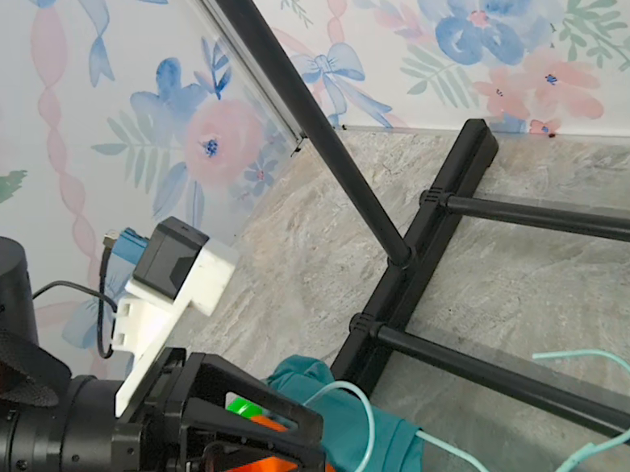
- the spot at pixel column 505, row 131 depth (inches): 26.1
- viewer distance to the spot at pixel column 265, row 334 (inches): 25.9
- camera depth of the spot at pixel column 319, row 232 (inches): 28.4
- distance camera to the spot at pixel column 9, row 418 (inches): 11.0
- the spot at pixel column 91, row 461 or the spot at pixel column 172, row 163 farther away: spot at pixel column 172, row 163
